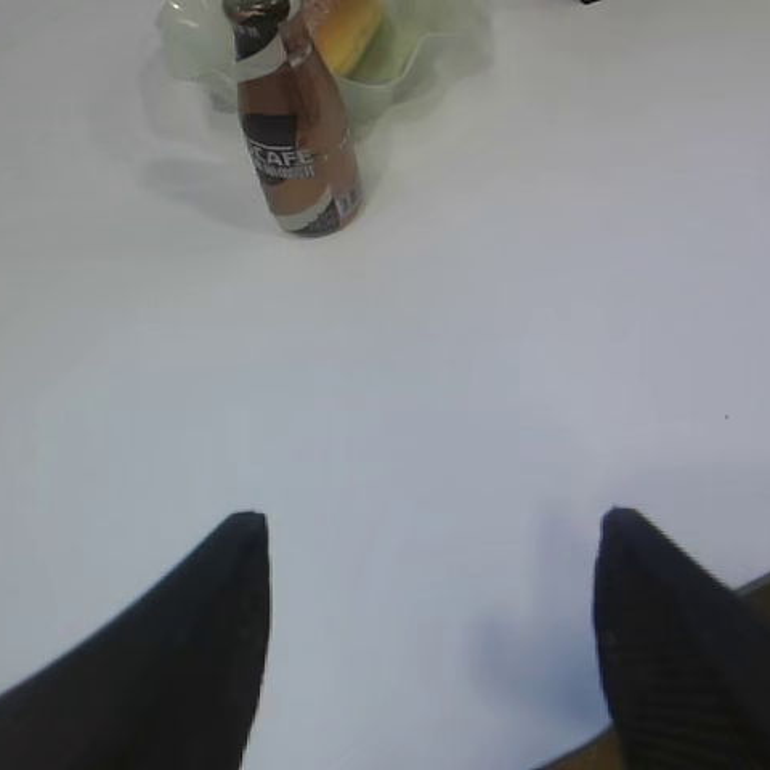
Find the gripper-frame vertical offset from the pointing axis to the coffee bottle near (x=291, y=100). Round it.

5 cm up

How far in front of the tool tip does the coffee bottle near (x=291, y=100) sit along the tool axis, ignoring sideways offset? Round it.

approximately 33 cm

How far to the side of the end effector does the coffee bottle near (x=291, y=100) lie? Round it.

7 cm to the left

